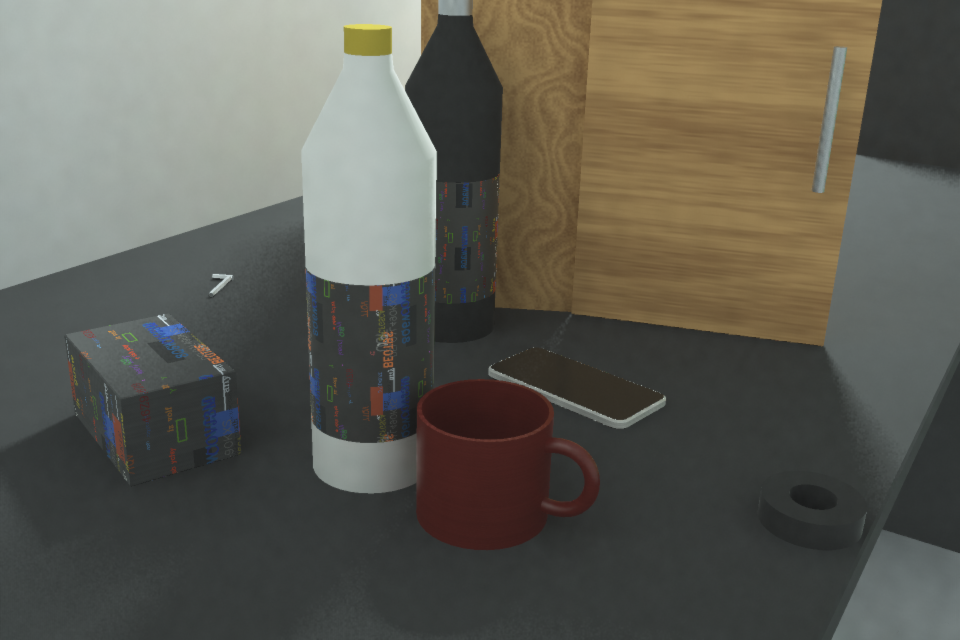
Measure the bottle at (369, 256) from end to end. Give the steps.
True span ≈ 31.4 cm
Opposite edges: (369, 24), (369, 492)
Span in pixels = 492 − 24 = 468 px
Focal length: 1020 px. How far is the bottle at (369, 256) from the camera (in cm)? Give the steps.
Distance from the camera = focal length × true span / span in pixels = 1020 × 31.4 / 468 = 68.4 cm
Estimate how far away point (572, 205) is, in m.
1.00
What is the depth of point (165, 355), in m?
0.75
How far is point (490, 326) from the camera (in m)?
0.98
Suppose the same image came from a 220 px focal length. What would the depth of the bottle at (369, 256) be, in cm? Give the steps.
Distance from the camera = focal length × true span / span in pixels = 220 × 31.4 / 468 = 14.8 cm
